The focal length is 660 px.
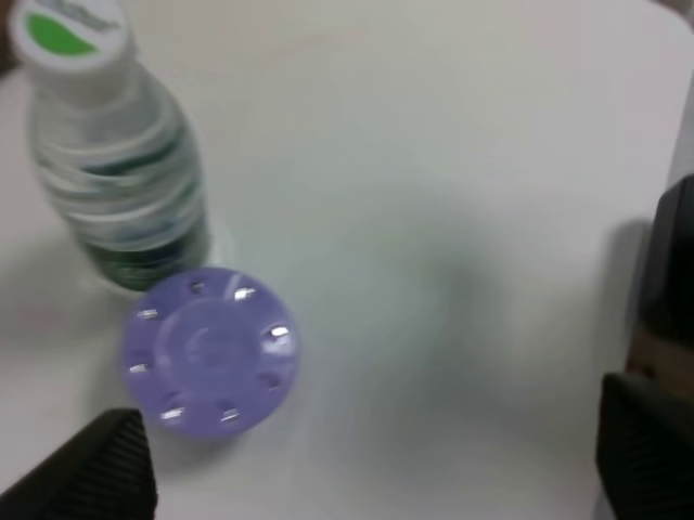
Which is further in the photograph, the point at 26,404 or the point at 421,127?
the point at 421,127

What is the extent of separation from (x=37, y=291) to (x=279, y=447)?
140 mm

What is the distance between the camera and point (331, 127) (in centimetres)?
38.9

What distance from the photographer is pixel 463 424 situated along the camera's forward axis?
342 mm

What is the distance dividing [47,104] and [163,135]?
0.037m

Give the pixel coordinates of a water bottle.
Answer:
(110, 184)

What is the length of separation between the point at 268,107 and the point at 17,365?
190 mm

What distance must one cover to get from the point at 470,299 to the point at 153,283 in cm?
17.1

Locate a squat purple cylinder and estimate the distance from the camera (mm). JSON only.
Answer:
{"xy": [207, 351], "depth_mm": 275}

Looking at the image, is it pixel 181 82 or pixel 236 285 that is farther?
pixel 181 82

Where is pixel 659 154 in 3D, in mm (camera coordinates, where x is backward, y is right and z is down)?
(-434, 204, -66)

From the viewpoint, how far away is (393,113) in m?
0.403

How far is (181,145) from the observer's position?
238 mm

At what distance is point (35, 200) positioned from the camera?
0.339 meters

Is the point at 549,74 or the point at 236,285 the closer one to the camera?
the point at 236,285

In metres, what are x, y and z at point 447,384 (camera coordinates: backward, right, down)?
(-0.349, 0.053, 0.068)

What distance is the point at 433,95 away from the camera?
1.366 ft

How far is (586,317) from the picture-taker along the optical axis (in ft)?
1.244

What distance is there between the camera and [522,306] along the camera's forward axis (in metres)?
0.375
